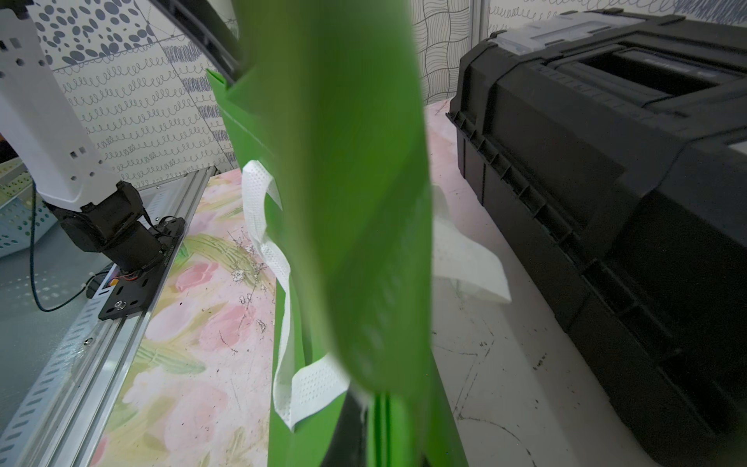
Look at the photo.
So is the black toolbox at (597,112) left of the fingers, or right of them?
right
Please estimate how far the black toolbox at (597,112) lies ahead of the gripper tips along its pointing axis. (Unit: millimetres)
131 millimetres
